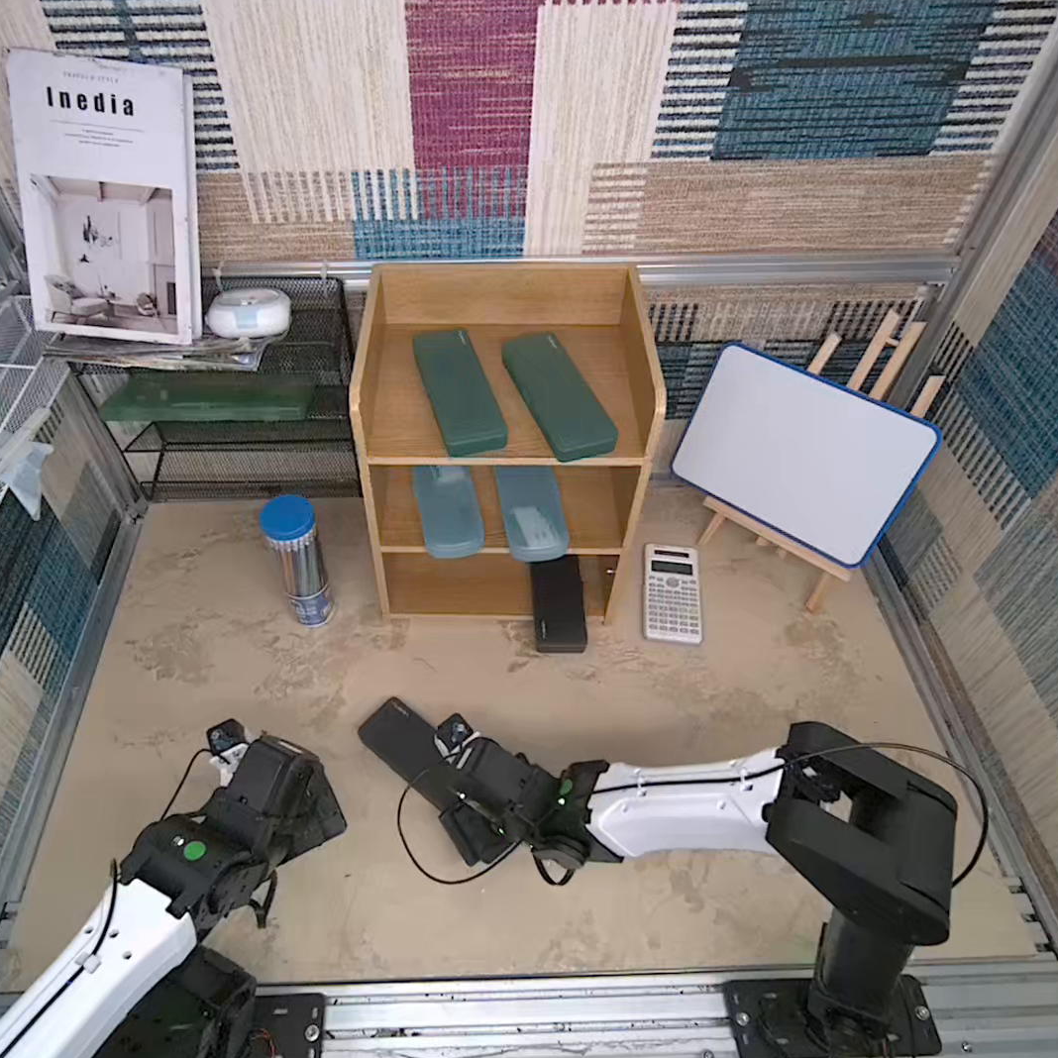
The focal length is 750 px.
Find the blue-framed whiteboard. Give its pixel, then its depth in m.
(834, 469), 0.934 m
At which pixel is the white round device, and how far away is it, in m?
(243, 313), 0.887 m
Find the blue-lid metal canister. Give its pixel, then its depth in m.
(288, 519), 0.935 m
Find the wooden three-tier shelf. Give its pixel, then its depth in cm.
(509, 415), 85.3 cm
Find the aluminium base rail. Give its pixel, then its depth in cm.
(250, 1044), 73.5 cm
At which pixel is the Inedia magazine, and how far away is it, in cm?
(110, 144), 77.3 cm
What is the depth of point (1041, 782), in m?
0.87
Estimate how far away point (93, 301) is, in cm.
82.9
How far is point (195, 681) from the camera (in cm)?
101.5
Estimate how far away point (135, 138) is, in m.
0.77
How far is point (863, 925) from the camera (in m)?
0.49
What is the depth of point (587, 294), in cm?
93.5
